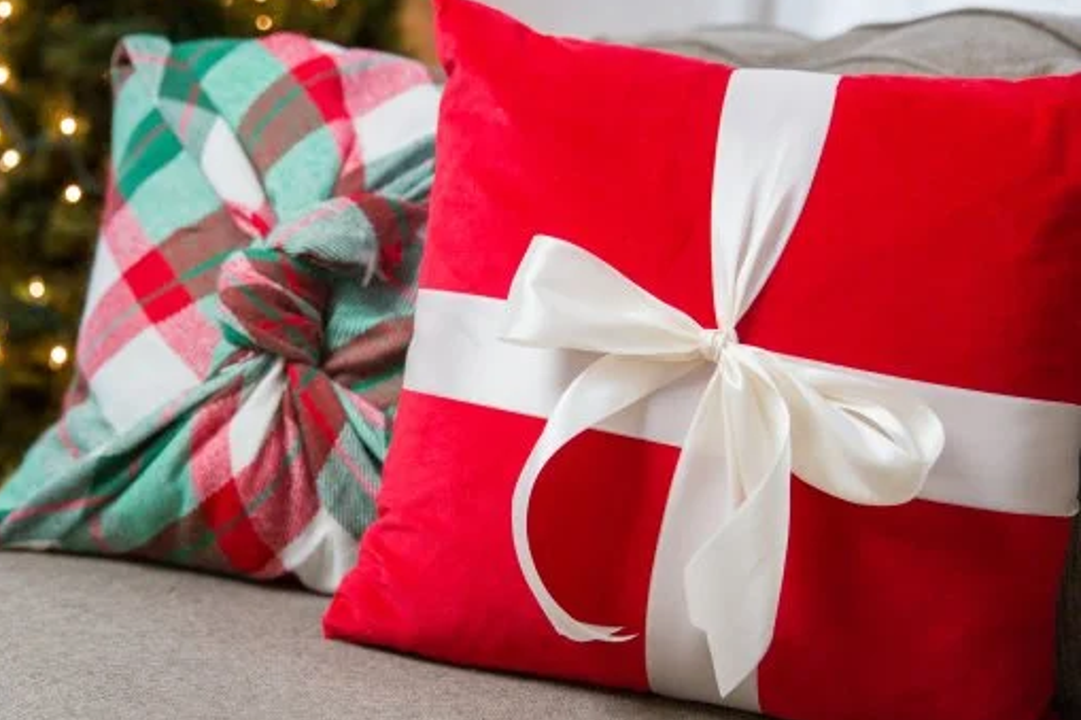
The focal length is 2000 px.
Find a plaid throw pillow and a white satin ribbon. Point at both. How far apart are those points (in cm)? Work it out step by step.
Plaid throw pillow: at (238, 311), depth ≈ 151.3 cm
White satin ribbon: at (735, 398), depth ≈ 123.6 cm
Offset across the image ≈ 33.8 cm
Depth offset = 151.3 − 123.6 = 27.7 cm
Total distance = √(offset across the image² + depth offset²) = √(33.8² + 27.7²) = 43.7 cm
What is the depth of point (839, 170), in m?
1.275
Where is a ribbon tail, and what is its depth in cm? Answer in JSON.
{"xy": [748, 527], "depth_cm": 120.4}
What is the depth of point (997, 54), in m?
1.511
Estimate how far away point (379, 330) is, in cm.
153.5
